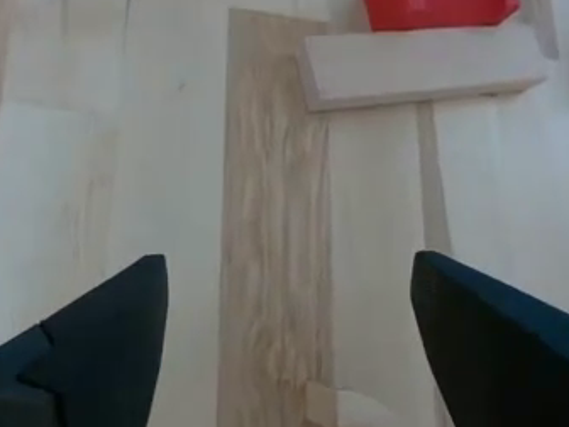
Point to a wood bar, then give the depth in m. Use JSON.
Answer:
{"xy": [420, 65], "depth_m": 0.252}

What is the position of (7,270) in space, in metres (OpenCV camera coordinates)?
(-0.098, 0.020, 0.188)

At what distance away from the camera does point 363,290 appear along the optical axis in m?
0.232

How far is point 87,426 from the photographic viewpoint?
66 millimetres

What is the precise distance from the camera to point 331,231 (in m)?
0.232

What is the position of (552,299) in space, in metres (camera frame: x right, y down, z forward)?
(0.122, 0.039, 0.262)

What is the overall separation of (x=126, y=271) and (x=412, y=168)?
7.08 inches

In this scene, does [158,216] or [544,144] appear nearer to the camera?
[158,216]

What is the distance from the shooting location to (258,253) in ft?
0.721

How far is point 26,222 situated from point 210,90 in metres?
0.090

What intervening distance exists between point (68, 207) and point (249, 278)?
74 mm

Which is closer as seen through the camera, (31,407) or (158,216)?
(31,407)

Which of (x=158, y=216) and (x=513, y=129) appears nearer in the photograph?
(x=158, y=216)

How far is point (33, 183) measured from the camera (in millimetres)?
196

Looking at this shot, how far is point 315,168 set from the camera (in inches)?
9.25

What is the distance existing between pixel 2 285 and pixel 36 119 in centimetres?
6.3

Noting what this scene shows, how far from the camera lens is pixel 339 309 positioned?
227mm

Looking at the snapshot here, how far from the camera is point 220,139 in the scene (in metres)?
0.223
